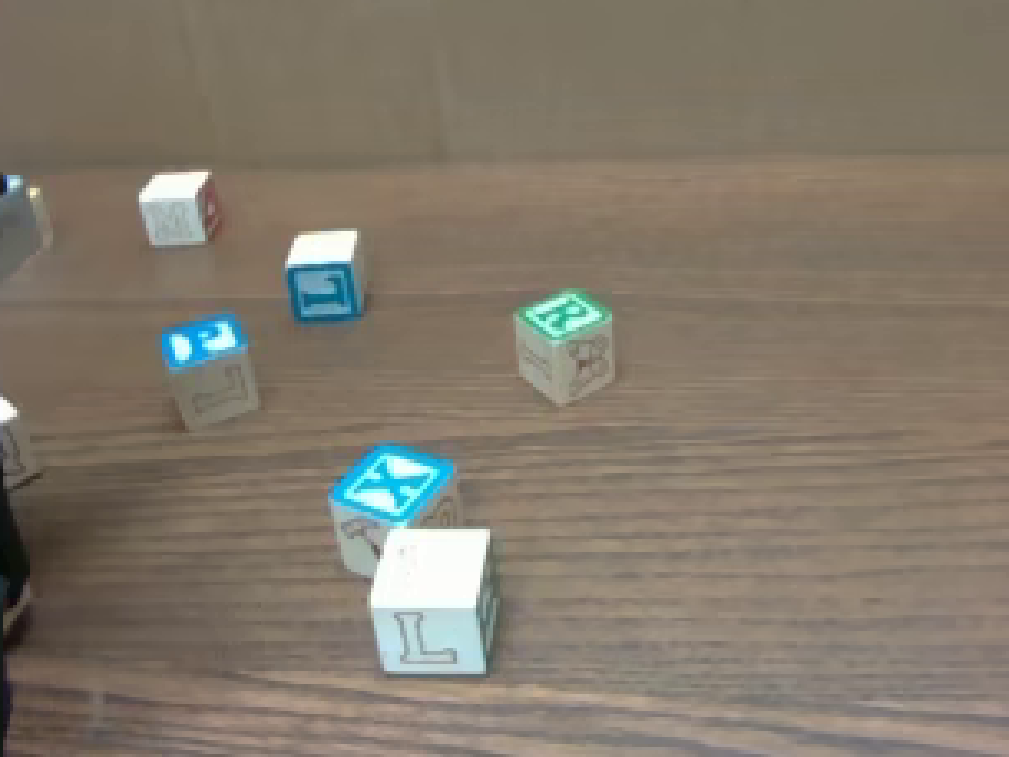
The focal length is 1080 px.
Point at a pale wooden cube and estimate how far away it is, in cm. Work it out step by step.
Location: (435, 586)
Edges: (433, 530), (433, 672)
Span in the image = 672 − 530 = 142 px
True span ≈ 3.9 cm
Distance = focal length × true span ÷ span in the image = 1080 × 3.9 ÷ 142 = 29.7 cm
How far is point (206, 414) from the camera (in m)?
0.421
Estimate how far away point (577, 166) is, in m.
0.627
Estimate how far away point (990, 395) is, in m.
0.406
